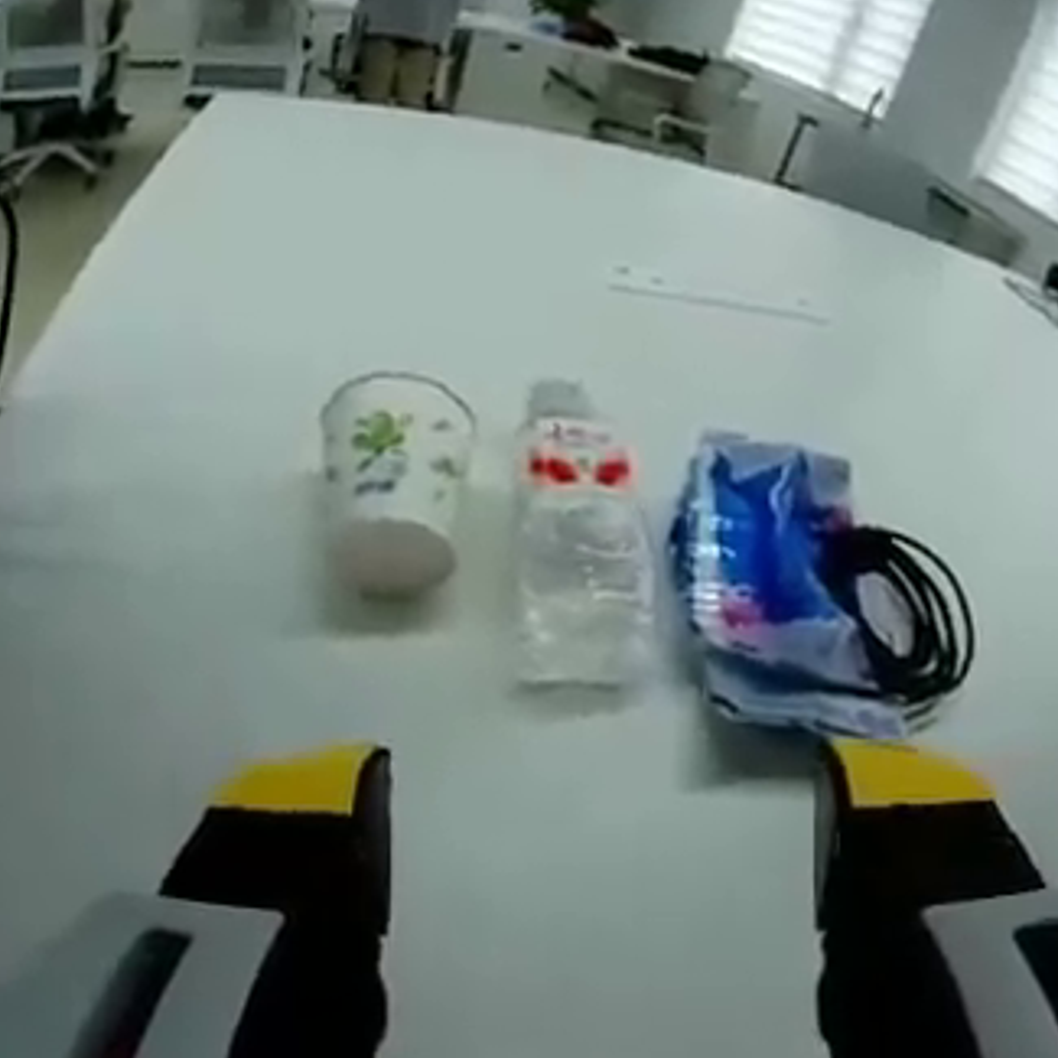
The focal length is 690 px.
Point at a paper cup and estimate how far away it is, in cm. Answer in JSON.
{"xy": [398, 480], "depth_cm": 26.4}
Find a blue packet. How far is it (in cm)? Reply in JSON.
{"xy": [769, 584], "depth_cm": 32.2}
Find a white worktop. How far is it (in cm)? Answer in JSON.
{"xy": [515, 226], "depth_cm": 67.4}
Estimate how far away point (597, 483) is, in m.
0.30
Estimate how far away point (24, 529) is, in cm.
23.7
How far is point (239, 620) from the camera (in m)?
0.25
